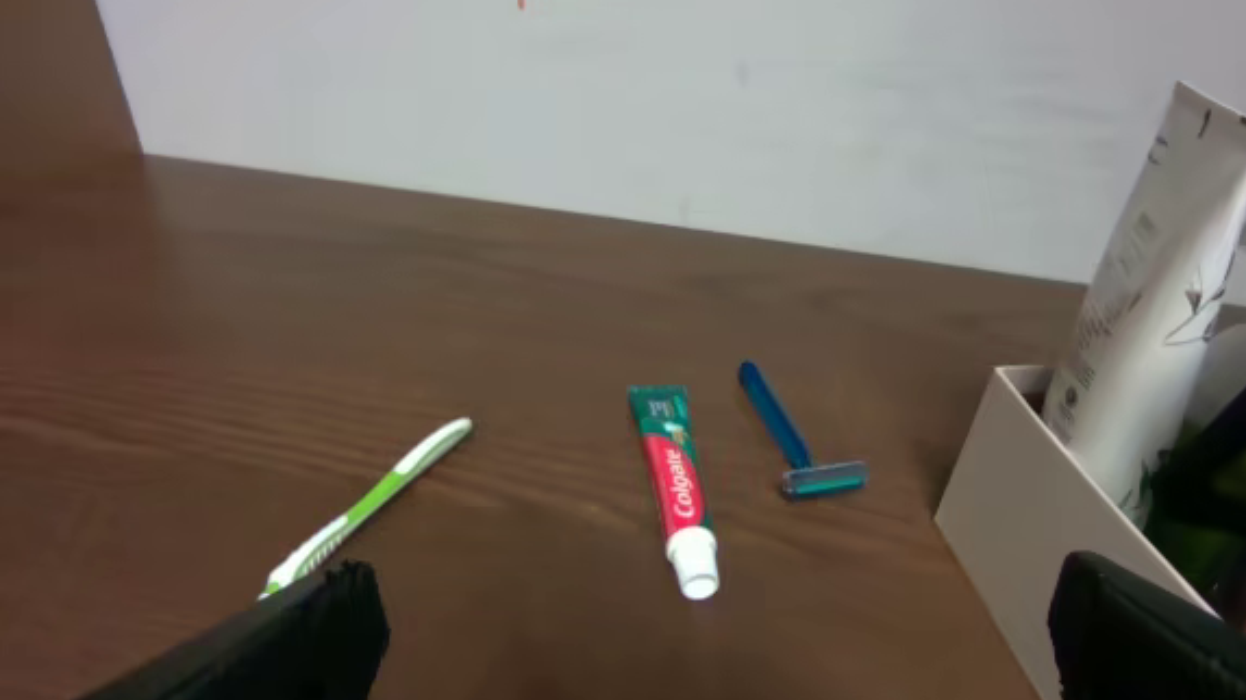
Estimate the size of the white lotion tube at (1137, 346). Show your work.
True span ~ 12.8 cm
Edge pixels: (1088, 474), (1230, 110)
Span in the image = sqrt((1230 - 1088)**2 + (474 - 110)**2) = 391 px
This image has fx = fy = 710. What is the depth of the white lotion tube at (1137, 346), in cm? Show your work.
Distance from the camera = focal length * true span / span in the image = 710 * 12.8 / 391 = 23.2 cm
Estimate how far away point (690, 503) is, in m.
0.319
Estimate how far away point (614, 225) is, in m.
0.617
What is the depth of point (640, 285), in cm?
52.5
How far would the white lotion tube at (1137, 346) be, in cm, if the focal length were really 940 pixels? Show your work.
Distance from the camera = focal length * true span / span in the image = 940 * 12.8 / 391 = 30.8 cm
